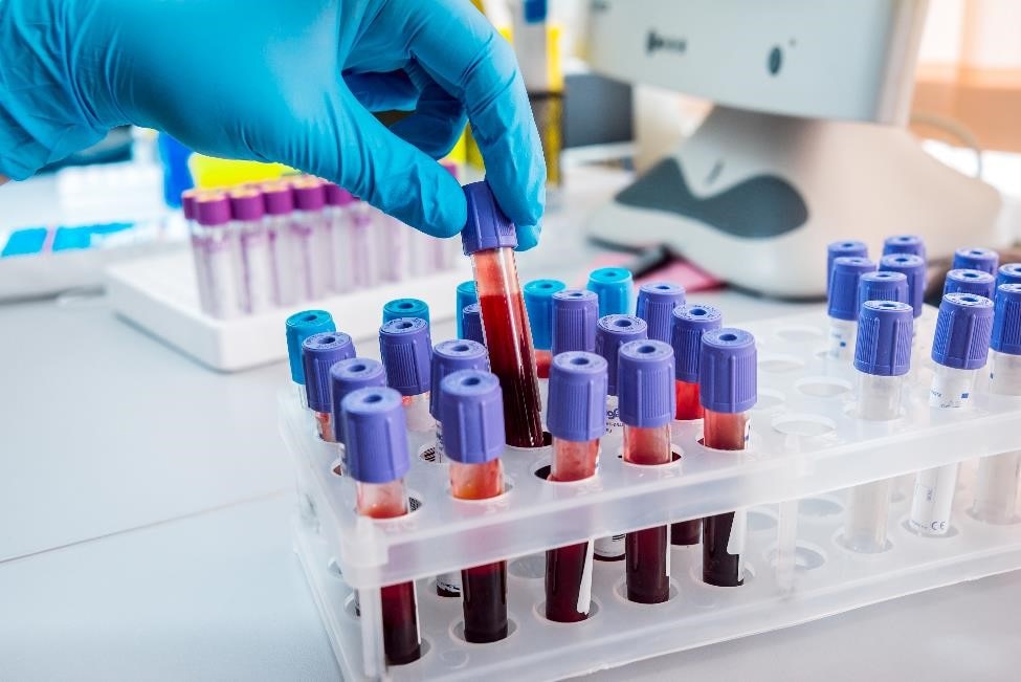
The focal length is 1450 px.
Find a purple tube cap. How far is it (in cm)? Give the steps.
Location: (471, 416)
Opposite edges: (468, 370), (475, 463)
Apparent size = √((475 − 468)² + (463 − 370)²) = 93 px
Actual size ≈ 2.4 cm
Depth = focal length × actual size / apparent size = 1450 × 2.4 / 93 = 37.4 cm
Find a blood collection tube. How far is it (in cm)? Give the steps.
Location: (383, 500)
Opposite edges: (369, 389), (404, 661)
Apparent size = √((404 − 369)² + (661 − 389)²) = 274 px
Actual size ≈ 6.9 cm
Depth = focal length × actual size / apparent size = 1450 × 6.9 / 274 = 36.5 cm
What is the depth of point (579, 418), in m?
0.379
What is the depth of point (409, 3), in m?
0.428
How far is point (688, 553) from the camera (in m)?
0.424
